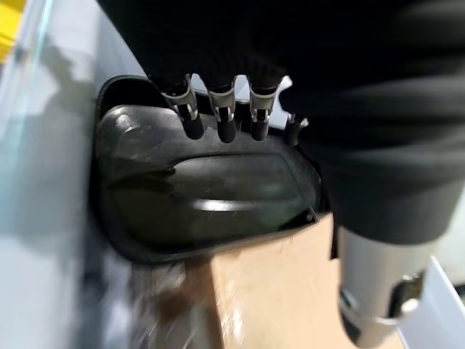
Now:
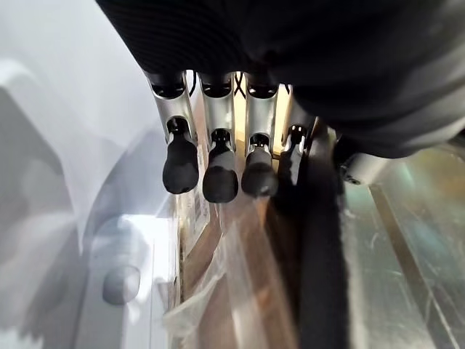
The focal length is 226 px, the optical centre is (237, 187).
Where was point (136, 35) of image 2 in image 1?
on the gripper
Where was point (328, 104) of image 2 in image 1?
on the gripper
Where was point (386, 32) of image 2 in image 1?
on the gripper
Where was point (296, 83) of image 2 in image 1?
on the gripper
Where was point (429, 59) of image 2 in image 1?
on the gripper
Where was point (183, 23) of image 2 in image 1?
on the gripper
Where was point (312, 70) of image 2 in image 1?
on the gripper
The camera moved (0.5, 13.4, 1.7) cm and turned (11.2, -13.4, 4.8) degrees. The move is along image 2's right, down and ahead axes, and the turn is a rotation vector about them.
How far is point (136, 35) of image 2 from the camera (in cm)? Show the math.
Match in image 1: it moves with the camera, so can't triangulate
Estimated depth: about 6.9 cm
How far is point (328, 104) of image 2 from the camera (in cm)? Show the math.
Match in image 1: it moves with the camera, so can't triangulate
Estimated depth: about 6.1 cm
